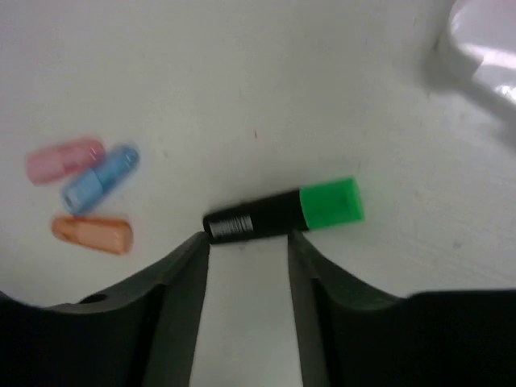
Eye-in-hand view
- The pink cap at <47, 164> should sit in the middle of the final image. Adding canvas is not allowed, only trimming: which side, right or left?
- right
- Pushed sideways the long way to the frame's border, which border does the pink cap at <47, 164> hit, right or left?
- right
